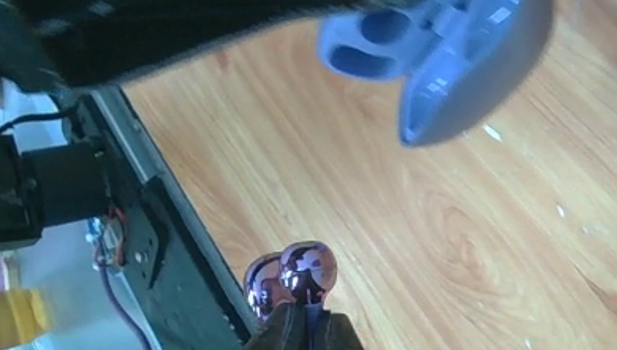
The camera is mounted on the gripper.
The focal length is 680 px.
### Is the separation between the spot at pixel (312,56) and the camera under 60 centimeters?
Yes

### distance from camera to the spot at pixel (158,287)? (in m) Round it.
Depth: 0.54 meters.

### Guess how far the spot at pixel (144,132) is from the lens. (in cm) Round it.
Depth: 52 centimeters.

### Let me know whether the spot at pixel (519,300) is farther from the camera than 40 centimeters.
No

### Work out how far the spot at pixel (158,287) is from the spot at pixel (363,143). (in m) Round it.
Straight line: 0.29 meters.

